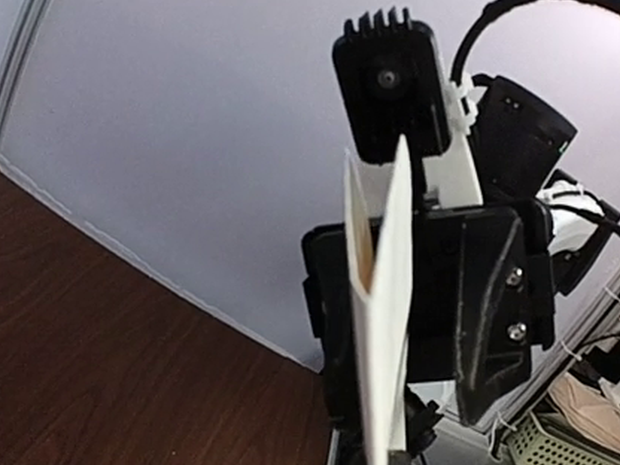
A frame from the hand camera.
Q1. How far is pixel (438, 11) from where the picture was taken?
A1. 60.4 centimetres

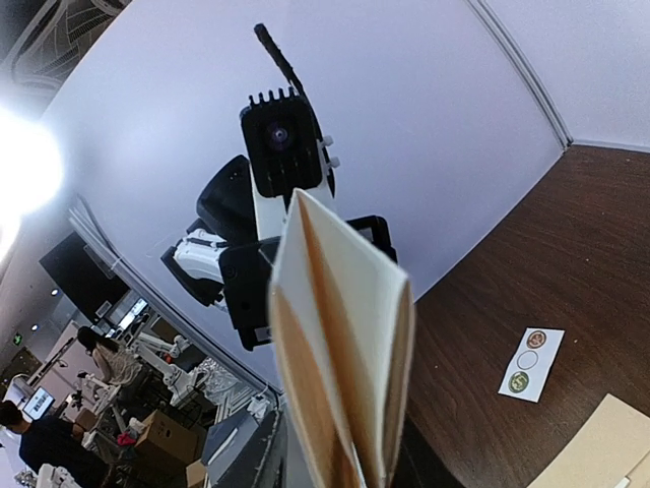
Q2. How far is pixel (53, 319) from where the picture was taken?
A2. 327.4 centimetres

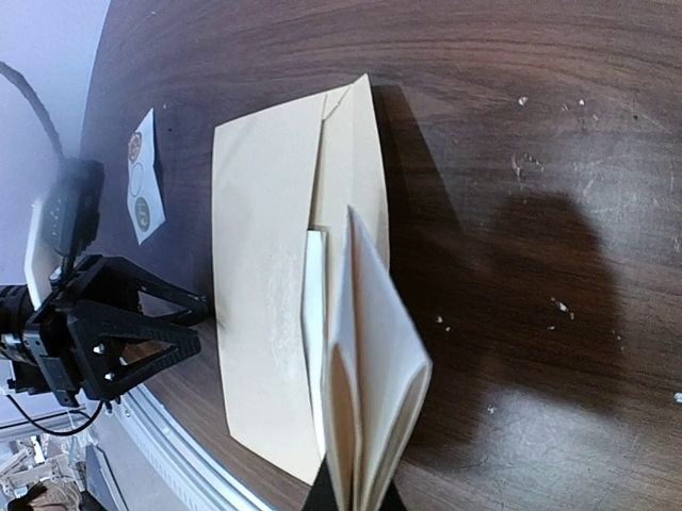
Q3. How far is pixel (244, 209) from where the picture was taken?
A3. 20.0 centimetres

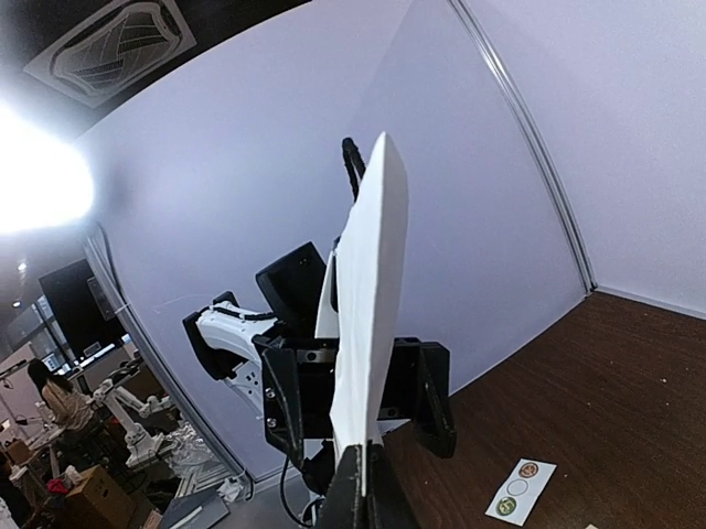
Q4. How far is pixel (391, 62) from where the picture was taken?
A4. 74.9 centimetres

